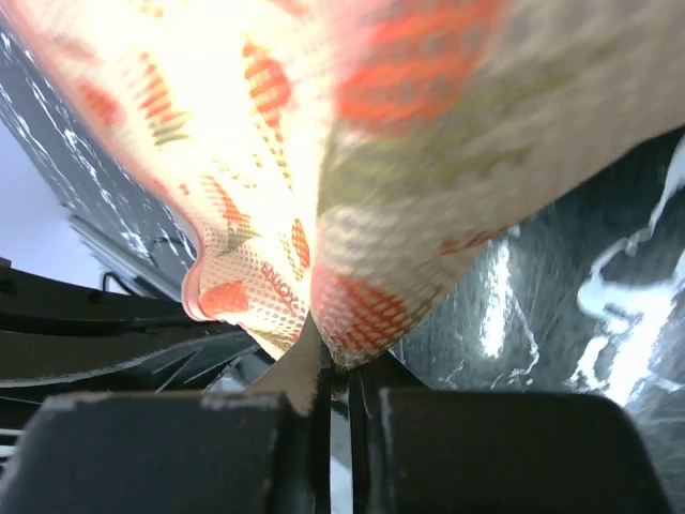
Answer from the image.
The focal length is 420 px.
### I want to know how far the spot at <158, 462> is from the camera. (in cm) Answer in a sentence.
The spot at <158, 462> sits 3 cm from the camera.

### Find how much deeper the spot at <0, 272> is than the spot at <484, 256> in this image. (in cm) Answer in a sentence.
The spot at <0, 272> is more remote from the camera than the spot at <484, 256> by 3 cm.

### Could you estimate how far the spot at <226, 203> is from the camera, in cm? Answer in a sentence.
From where the picture was taken, the spot at <226, 203> is about 16 cm away.

